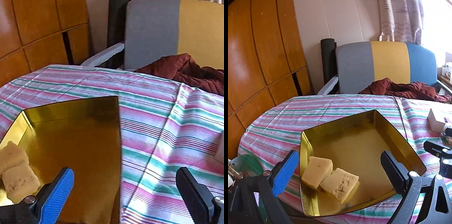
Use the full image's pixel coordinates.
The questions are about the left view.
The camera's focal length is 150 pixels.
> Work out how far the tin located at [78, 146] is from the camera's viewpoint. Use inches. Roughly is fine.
approx. 12 in
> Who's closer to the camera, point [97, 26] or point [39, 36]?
point [39, 36]
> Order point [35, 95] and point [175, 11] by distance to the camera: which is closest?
point [35, 95]
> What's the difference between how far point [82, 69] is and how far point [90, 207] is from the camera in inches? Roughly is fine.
approx. 18 in
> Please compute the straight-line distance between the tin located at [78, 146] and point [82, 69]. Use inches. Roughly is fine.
approx. 18 in
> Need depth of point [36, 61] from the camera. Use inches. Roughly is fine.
approx. 38 in
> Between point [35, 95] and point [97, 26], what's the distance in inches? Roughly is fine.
approx. 44 in
